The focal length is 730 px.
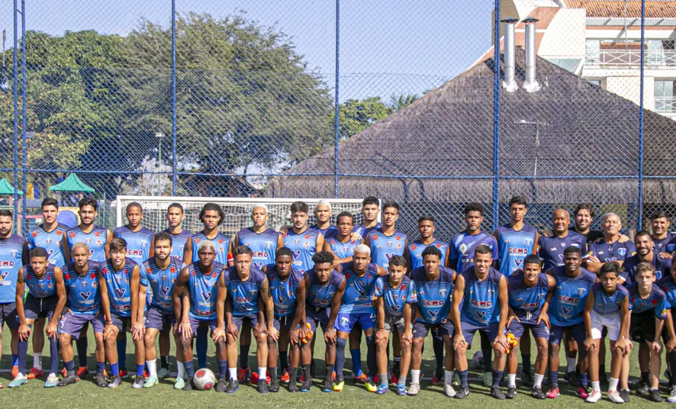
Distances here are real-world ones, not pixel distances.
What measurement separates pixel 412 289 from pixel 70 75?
25.4 feet

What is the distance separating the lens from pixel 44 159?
47.5 feet

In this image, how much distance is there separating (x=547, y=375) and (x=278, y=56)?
1027 cm

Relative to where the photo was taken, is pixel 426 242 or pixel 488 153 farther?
pixel 488 153

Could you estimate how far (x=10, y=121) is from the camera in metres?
12.9

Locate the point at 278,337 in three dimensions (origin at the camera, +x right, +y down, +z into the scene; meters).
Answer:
(-0.59, 1.33, 7.23)

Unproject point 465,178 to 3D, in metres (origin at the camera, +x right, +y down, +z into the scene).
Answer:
(2.11, -0.43, 11.91)

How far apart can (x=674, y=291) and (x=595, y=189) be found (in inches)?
219

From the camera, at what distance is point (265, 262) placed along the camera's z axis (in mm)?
7773

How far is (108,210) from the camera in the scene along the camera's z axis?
19.8 metres

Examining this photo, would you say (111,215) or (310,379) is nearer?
(310,379)

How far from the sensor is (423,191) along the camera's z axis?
12.1 meters

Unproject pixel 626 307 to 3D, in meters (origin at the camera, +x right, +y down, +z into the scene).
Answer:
(2.68, 0.96, 6.62)

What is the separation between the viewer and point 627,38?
43.4 metres

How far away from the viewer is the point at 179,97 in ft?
39.4

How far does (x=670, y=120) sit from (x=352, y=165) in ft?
20.9

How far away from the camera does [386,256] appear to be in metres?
7.72

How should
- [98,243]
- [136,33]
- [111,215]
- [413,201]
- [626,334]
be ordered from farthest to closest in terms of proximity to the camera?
1. [111,215]
2. [136,33]
3. [413,201]
4. [98,243]
5. [626,334]

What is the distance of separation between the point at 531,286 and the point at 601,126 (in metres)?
7.25

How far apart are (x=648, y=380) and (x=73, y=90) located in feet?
32.3

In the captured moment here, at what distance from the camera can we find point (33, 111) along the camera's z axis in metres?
12.5

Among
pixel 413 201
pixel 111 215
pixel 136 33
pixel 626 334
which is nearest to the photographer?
pixel 626 334
